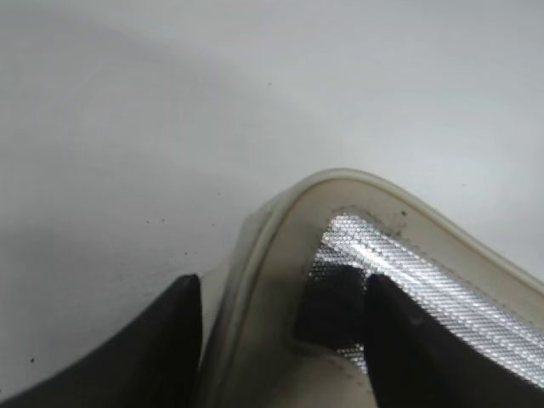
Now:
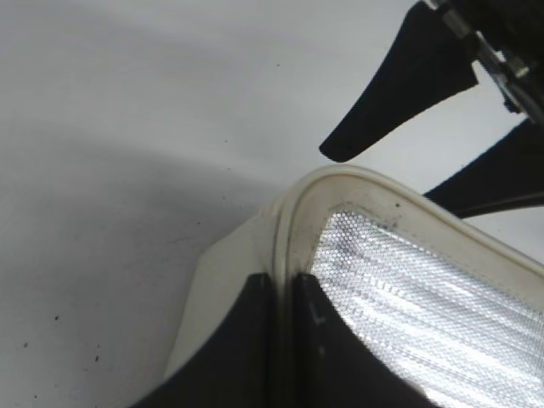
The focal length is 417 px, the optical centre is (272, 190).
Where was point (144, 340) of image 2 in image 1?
hidden
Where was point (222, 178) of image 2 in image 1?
[213, 187]
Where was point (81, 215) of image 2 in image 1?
[61, 228]
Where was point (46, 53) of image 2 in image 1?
[25, 56]
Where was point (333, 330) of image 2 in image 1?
on the gripper
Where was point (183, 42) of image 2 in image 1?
[171, 43]
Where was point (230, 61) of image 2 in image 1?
[222, 63]
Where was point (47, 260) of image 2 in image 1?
[23, 277]
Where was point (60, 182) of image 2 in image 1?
[39, 193]
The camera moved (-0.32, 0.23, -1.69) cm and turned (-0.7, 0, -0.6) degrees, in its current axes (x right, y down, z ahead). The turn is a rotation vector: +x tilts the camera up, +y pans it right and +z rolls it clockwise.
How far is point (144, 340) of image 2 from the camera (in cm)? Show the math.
In image 1: hidden, so can't triangulate
Depth by eye ≈ 24.1 cm
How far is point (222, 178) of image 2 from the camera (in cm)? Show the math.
In image 1: (213, 187)
Lens distortion: small
Corrected for the turn = (213, 187) rotated by (0.7, 0, 0.6) degrees = (213, 181)
Disparity in x = 213 − 222 = -9 px, too small to triangulate
Depth by eye ≈ 28.2 cm
